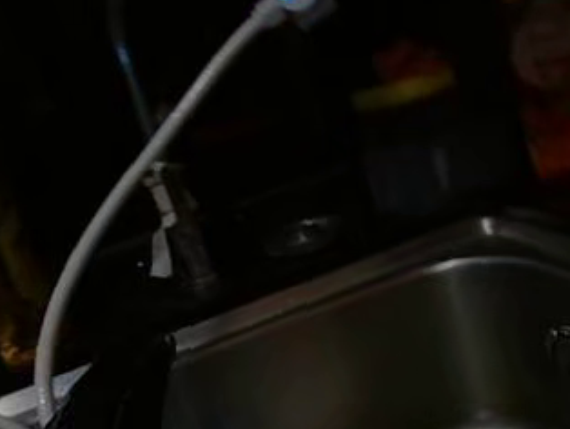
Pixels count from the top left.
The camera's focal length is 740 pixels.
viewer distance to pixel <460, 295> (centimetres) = 63.7
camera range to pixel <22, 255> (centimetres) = 62.1
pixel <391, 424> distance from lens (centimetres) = 65.9
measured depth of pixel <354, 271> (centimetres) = 65.3
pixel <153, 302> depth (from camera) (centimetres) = 68.2
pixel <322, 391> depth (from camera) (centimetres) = 63.9
